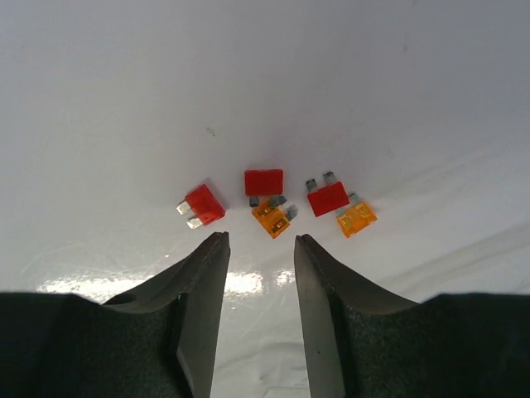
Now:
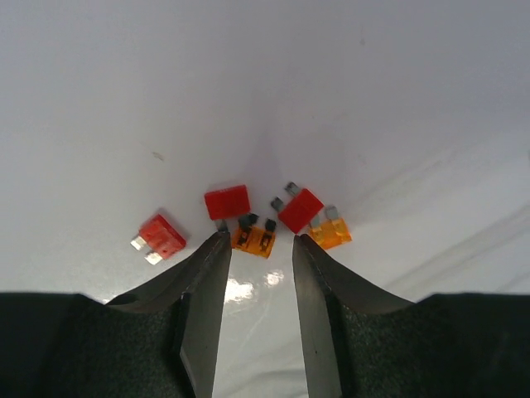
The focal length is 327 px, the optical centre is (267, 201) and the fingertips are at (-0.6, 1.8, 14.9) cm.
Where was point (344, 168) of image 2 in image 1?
[373, 162]
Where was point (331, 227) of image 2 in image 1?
[355, 212]
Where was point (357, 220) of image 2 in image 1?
[381, 209]
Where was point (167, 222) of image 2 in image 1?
[211, 192]
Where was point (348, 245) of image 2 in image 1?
[373, 227]
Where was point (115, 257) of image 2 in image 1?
[161, 218]
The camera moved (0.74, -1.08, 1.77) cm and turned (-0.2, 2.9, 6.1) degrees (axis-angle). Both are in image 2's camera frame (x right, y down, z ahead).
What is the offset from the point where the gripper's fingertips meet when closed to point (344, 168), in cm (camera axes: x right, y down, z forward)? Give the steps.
Match in image 1: (373, 162)
Lens distortion: small
With the camera's turn undone = (373, 162) rotated by (0.2, -2.9, -6.1) degrees = (350, 151)
Disparity in y = 151 - 168 = -17 px
Pixels from centre = 151 - 201 = -50 px
Depth = (focal length * move down - pixels from centre * move ahead) / disparity = (327 * (-1.08) - (-50) * 1.77) / (-17) = (-353.16 - (-88.5)) / (-17) = -264.66 / (-17) = 15.6 cm
Right of the camera = (x - centre x) * depth / focal length = (344 - 267) * 15.6 / 327 = 3.7 cm
Down from the camera = (y - centre y) * depth / focal length = (168 - 201) * 15.6 / 327 = -1.6 cm
From the fingertips = (right, down, depth) - fingertips = (3.7, -1.6, 15.6) - (-0.6, 1.8, 14.9) = (4.3, -3.4, 0.7) cm
Between the fingers? no
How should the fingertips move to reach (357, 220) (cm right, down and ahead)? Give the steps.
Match in image 1: (381, 209)
Lens distortion: small
With the camera's turn undone = (381, 209) rotated by (0.2, -2.9, -6.1) degrees = (363, 197)
Disparity in y = 197 - 220 = -23 px
Pixels from centre = 197 - 201 = -4 px
Depth = (focal length * move down - pixels from centre * move ahead) / disparity = (327 * (-1.08) - (-4) * 1.77) / (-23) = (-353.16 - (-7.08)) / (-23) = -346.08 / (-23) = 15.0 cm
Right of the camera = (x - centre x) * depth / focal length = (357 - 267) * 15.0 / 327 = 4.1 cm
Down from the camera = (y - centre y) * depth / focal length = (220 - 201) * 15.0 / 327 = 0.9 cm
From the fingertips = (right, down, depth) - fingertips = (4.1, 0.9, 15.0) - (-0.6, 1.8, 14.9) = (4.7, -0.9, 0.1) cm
Between the fingers? maybe
